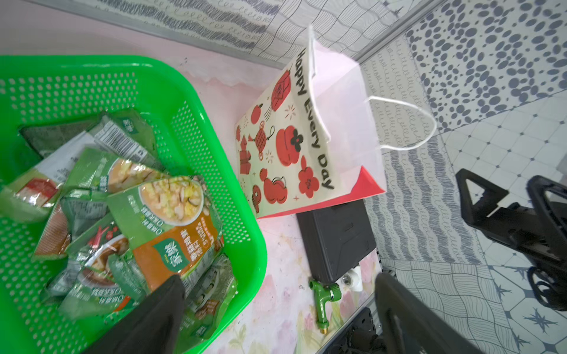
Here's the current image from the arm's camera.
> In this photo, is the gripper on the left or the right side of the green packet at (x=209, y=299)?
Right
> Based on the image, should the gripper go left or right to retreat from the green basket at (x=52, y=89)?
Right
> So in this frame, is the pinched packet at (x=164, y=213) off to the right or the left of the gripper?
Left
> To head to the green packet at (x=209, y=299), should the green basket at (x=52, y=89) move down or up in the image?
Down
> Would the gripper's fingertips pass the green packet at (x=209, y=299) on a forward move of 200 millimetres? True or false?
True
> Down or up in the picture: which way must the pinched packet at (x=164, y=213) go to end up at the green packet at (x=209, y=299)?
Down
